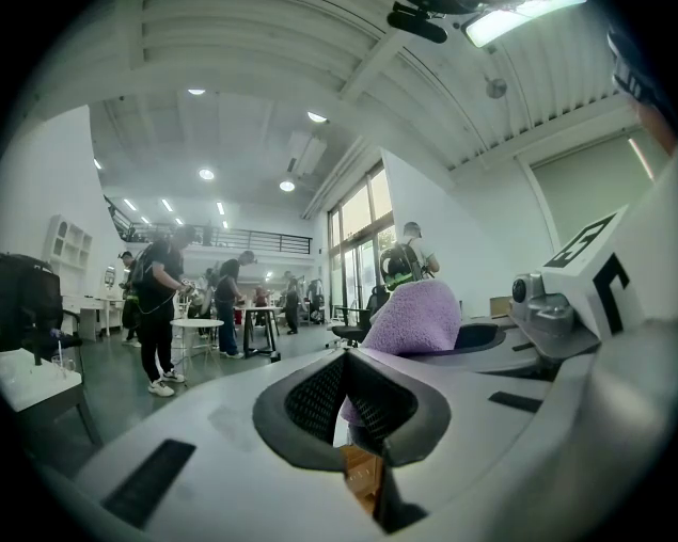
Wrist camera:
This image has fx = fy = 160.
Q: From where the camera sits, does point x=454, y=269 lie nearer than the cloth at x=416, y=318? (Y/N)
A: N
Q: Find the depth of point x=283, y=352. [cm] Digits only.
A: 237.8
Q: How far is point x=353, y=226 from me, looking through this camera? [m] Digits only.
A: 4.647
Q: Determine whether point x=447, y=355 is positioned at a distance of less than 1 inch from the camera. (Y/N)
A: N
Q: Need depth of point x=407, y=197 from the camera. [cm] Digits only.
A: 261.6
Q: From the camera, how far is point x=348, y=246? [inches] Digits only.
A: 189.2
